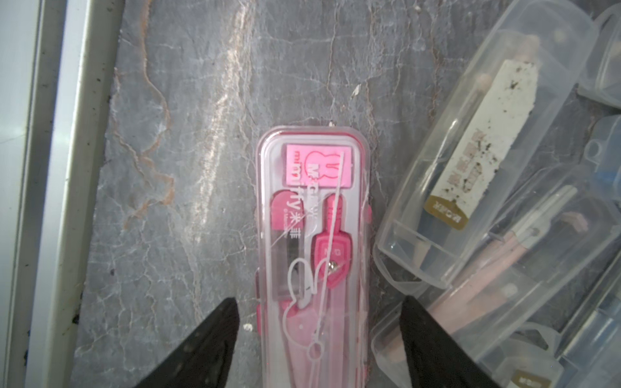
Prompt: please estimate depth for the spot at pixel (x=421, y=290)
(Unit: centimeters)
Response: 12.3

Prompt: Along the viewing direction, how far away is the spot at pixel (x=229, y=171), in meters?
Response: 0.112

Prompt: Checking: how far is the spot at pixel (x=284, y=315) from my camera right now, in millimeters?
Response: 108

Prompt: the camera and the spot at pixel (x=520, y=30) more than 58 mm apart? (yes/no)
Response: yes

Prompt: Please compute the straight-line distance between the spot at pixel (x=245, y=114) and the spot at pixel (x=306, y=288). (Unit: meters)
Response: 0.085

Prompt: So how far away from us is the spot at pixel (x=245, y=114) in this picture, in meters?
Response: 0.109

